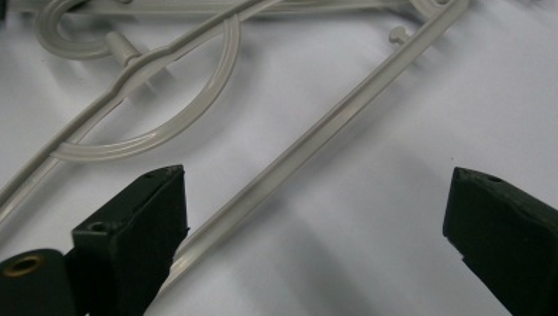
**Question:** Quick one: depth of the surface at <330, 221>, in millimeters? Roughly is fine.
**Answer:** 151 mm.

**Question:** Report the depth value at the surface at <40, 199>. (in millimeters) Roughly is fine.
**Answer:** 165 mm.

**Question:** Tell me the distance from the camera to the surface at <332, 207>. (in millimeters) Roughly is fine.
**Answer:** 154 mm.

**Question:** What is the depth value of the surface at <162, 118>, in millimeters? Roughly is fine.
**Answer:** 181 mm.

**Question:** Say how far the surface at <330, 221> is from the surface at <40, 199>. (in millimeters) Roughly is fine.
**Answer:** 152 mm.

**Question:** The surface at <162, 118> is how far from the surface at <264, 296>, in millimeters? Roughly is fine.
**Answer:** 113 mm.

**Question:** What's the range from the camera to the surface at <508, 16>, in millimeters? Roughly is fine.
**Answer:** 197 mm.

